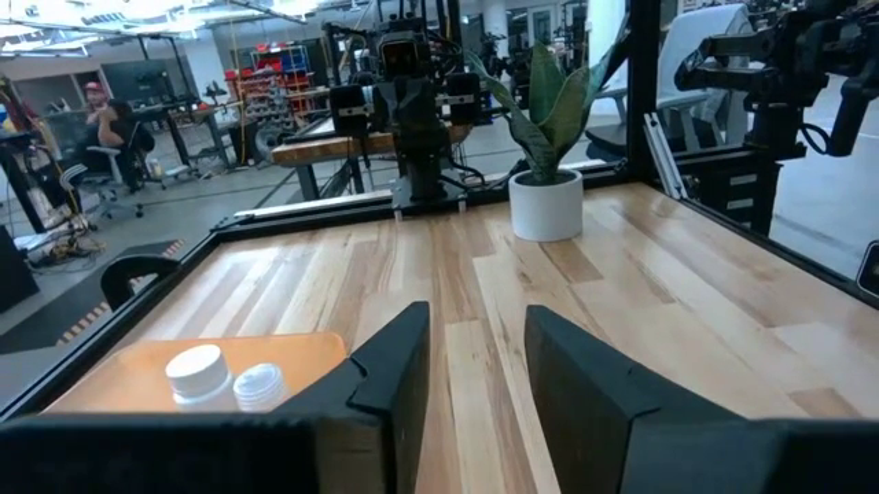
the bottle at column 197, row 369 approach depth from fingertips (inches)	6.5
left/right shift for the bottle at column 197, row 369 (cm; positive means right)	-18.3
